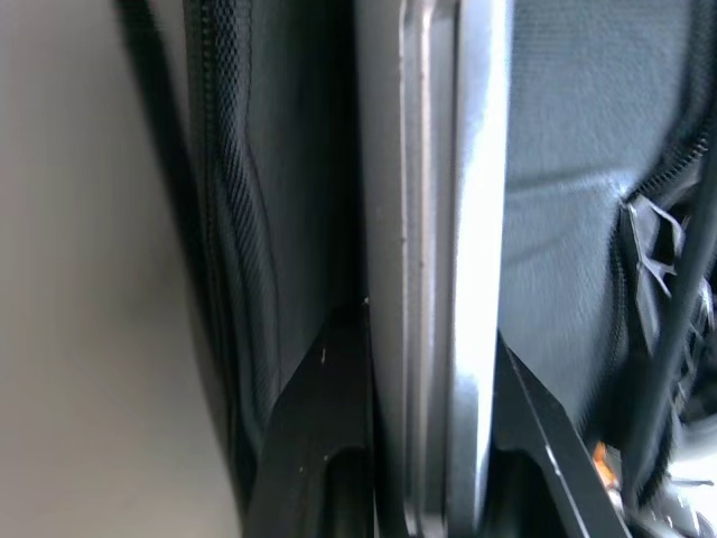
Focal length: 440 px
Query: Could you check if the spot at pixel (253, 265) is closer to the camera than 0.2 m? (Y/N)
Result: Y
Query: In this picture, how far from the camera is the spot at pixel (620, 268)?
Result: 0.134 m
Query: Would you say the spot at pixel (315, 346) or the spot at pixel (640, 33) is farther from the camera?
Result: The spot at pixel (640, 33)
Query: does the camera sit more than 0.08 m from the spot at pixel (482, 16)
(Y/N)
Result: N
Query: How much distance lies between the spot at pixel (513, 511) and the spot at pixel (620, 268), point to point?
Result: 0.099 m
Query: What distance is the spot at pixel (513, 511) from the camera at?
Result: 0.061 m
